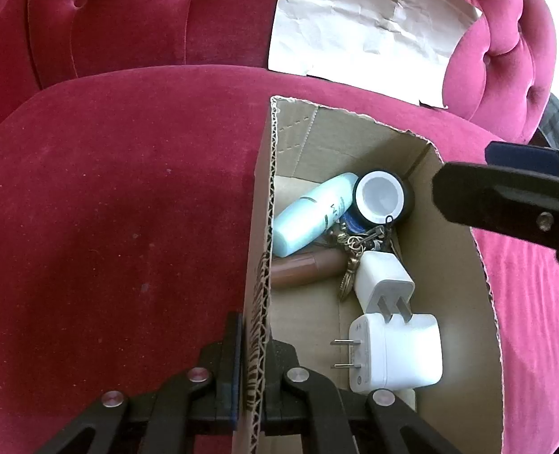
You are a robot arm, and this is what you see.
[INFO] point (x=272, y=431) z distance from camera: 6.0 cm
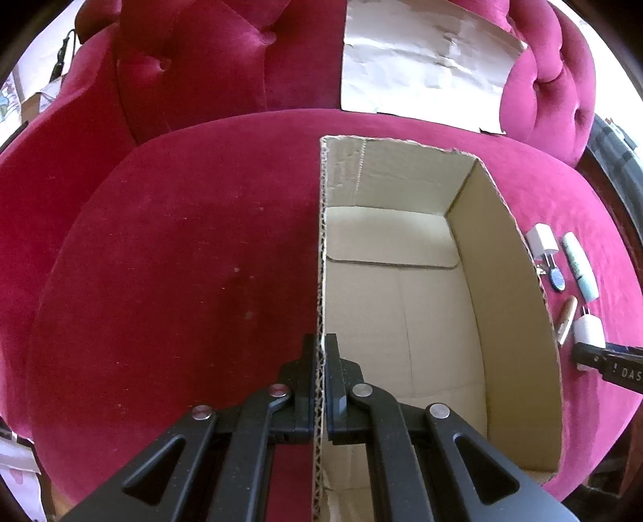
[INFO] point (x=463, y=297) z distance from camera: 15.9 cm
